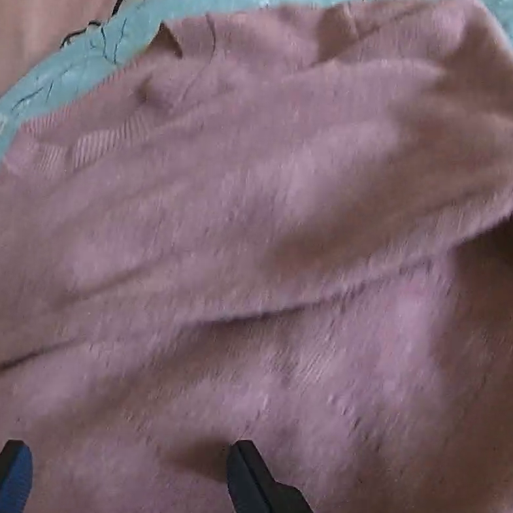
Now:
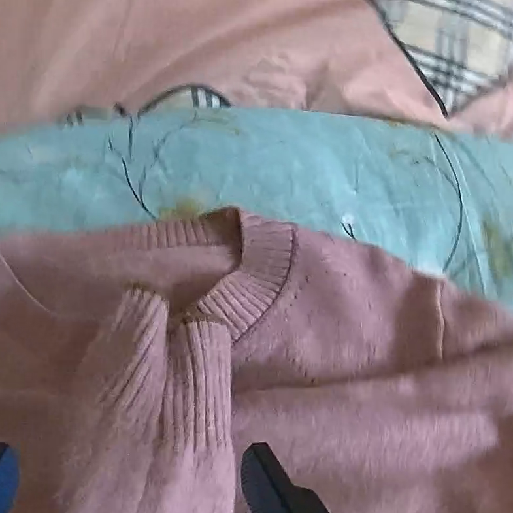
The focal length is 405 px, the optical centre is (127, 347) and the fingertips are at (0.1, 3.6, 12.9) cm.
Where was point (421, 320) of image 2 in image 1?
[336, 27]
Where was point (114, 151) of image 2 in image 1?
[94, 47]
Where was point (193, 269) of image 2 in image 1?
[148, 74]
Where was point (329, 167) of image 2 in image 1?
out of view
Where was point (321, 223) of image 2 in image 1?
[238, 10]
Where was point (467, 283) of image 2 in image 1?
out of view
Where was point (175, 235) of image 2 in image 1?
[135, 64]
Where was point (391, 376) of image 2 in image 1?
[314, 63]
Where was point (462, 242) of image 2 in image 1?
out of view
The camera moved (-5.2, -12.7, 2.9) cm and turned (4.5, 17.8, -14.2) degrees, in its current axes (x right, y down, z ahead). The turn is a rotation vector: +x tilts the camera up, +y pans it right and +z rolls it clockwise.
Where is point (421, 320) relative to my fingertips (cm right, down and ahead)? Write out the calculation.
Match in image 1: (336, 27)
Lens distortion: too large to triangulate
Depth ≈ 16.6 cm
Right of the camera ≈ 14.9 cm
Down from the camera ≈ -1.4 cm
From the fingertips = (right, down, depth) - fingertips = (14.9, -1.4, 16.6) - (0.1, 3.6, 12.9) = (14.8, -5.0, 3.7) cm
Between the fingers? no
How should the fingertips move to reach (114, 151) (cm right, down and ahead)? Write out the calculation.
Match in image 1: (94, 47)
Lens distortion: too large to triangulate
Depth ≈ 30.1 cm
Right of the camera ≈ -1.1 cm
Down from the camera ≈ -15.9 cm
From the fingertips = (right, down, depth) - fingertips = (-1.1, -15.9, 30.1) - (0.1, 3.6, 12.9) = (-1.2, -19.5, 17.2) cm
Between the fingers? no
